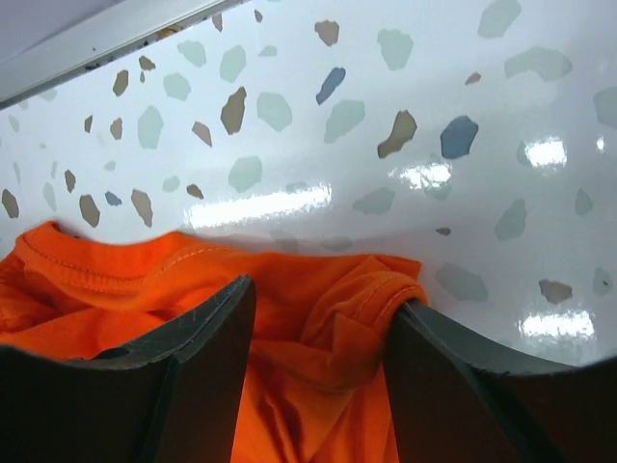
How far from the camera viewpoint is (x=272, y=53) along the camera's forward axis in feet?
0.515

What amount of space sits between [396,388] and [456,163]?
0.273 feet

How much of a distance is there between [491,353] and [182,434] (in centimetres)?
6.0

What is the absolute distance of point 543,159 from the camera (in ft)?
0.425

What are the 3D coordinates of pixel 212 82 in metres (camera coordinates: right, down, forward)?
(-0.047, -0.070, 0.170)

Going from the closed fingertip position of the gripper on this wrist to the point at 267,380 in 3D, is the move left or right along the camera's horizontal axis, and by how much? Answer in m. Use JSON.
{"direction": "left", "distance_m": 0.019}

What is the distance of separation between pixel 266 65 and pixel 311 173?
49 millimetres

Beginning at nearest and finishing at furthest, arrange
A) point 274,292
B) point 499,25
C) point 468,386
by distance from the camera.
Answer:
point 468,386, point 499,25, point 274,292

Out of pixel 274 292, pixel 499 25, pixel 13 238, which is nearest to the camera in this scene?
pixel 499 25

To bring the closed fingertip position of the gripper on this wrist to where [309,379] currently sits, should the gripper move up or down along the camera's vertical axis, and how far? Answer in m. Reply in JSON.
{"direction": "down", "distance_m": 0.036}

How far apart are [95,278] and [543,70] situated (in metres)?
0.226

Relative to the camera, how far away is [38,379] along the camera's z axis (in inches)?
1.48

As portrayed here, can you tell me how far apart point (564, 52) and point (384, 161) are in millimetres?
68

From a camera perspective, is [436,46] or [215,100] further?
[215,100]

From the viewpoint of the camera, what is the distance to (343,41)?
146mm

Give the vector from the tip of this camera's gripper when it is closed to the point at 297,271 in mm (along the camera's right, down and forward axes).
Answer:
(-7, -4, 11)

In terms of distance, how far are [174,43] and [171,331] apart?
143 mm

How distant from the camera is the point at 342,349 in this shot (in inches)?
5.21

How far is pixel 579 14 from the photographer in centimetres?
11.8

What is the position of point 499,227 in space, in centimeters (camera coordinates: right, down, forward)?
(6.7, -0.4, 13.9)

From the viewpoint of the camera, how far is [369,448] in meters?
0.158

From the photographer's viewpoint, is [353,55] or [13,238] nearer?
[353,55]

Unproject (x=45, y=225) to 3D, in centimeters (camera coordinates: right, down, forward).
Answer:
(-15.9, -0.7, 22.0)

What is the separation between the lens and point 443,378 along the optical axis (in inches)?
2.61

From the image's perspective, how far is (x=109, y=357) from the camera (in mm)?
69

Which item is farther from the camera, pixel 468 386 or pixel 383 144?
pixel 383 144

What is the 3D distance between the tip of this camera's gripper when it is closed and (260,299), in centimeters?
2.6
